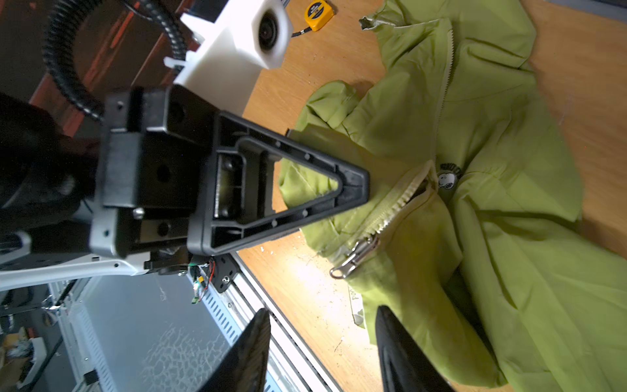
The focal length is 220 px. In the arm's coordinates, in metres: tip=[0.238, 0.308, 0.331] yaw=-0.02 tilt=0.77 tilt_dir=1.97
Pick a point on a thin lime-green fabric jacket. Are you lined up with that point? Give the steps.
Thin lime-green fabric jacket: pixel (506, 296)
Going straight down, the gripper lands at: (383, 263)
Offset right in the picture ≈ 0.157 m
Offset up in the picture ≈ -0.031 m
Picture right, in the arm's axes = (cos(yaw), sin(yaw)) = (cos(-0.02), sin(-0.02)) = (1.000, -0.020)
Picture up, in the arm's axes = (-sin(yaw), cos(yaw)) = (0.020, 1.000)
Move = offset right × picture right + offset up × picture up = 0.157 × (1.000, -0.020) + (-0.031) × (0.020, 1.000) = (0.156, -0.034) m
Target = tip + move = (0.238, 0.308) + (0.156, -0.034) = (0.394, 0.274) m
Length of the move = √(0.156² + (-0.034)²) = 0.160 m
Lined up (within 0.02 m)? 0.160 ≥ 0.02, so no
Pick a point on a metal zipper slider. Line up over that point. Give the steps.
Metal zipper slider: pixel (364, 247)
Going straight down, the gripper lands at: (383, 263)
Offset right in the picture ≈ 0.018 m, after correcting for the viewing angle (in raw pixels, the point is left of the landing spot)
Offset up in the picture ≈ 0.028 m
Picture right, in the arm's axes = (cos(yaw), sin(yaw)) = (cos(-0.02), sin(-0.02)) = (1.000, -0.020)
Picture up, in the arm's axes = (-sin(yaw), cos(yaw)) = (0.020, 1.000)
Move = offset right × picture right + offset up × picture up = 0.018 × (1.000, -0.020) + 0.028 × (0.020, 1.000) = (0.019, 0.028) m
Target = tip + move = (0.238, 0.308) + (0.019, 0.028) = (0.257, 0.336) m
Length of the move = √(0.019² + 0.028²) = 0.034 m
Lined up already (within 0.02 m)? 0.034 ≥ 0.02, so no
